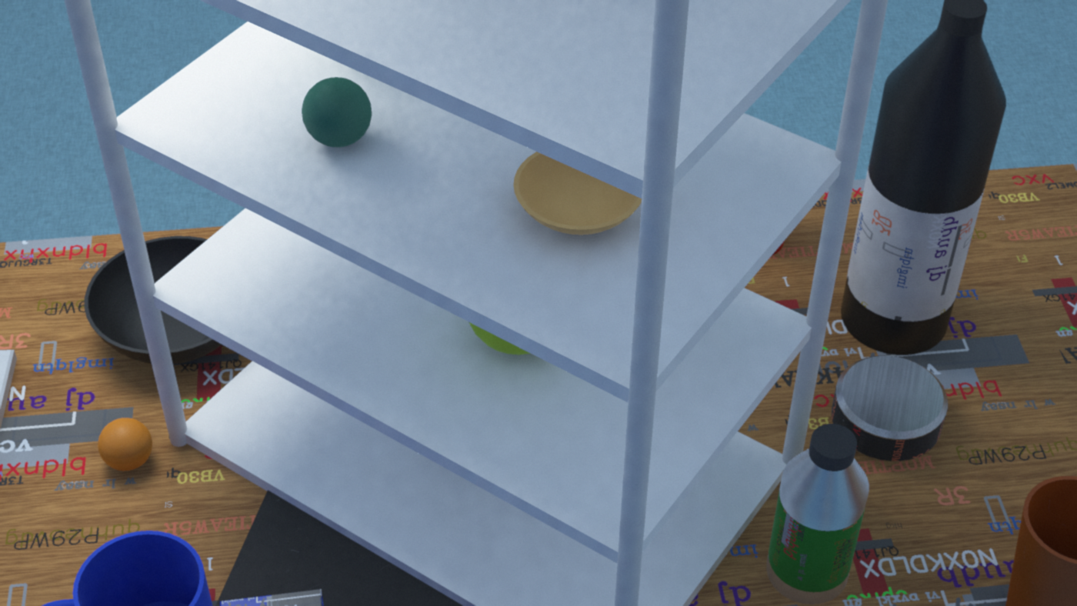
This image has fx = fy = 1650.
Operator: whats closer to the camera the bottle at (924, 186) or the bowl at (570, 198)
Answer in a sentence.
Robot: The bowl is closer to the camera.
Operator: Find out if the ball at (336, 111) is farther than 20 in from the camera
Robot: Yes
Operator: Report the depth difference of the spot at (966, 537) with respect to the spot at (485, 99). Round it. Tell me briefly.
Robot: Close to 15 in.
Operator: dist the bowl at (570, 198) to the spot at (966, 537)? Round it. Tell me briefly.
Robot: Best guess: 17 in.
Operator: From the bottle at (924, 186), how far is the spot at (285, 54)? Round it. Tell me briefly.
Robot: 19 in
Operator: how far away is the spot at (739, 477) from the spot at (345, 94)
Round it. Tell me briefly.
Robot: About 17 in, straight-line.
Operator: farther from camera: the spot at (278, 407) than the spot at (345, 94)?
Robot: Yes
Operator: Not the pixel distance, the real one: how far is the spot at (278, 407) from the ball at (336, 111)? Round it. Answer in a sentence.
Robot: I'd say 14 in.
